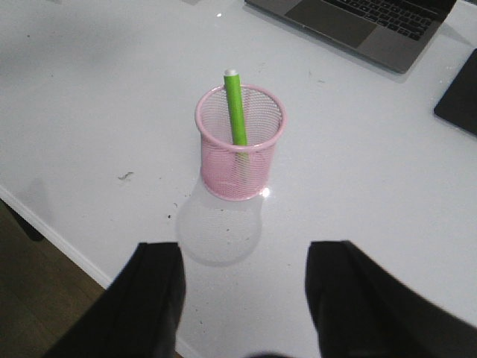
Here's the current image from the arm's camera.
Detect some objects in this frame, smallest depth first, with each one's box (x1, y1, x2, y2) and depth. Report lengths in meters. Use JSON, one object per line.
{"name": "green pen", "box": [224, 69, 247, 145], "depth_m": 0.334}
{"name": "pink mesh cup", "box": [195, 84, 287, 201], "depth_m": 0.374}
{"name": "gray laptop", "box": [245, 0, 456, 73], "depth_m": 0.613}

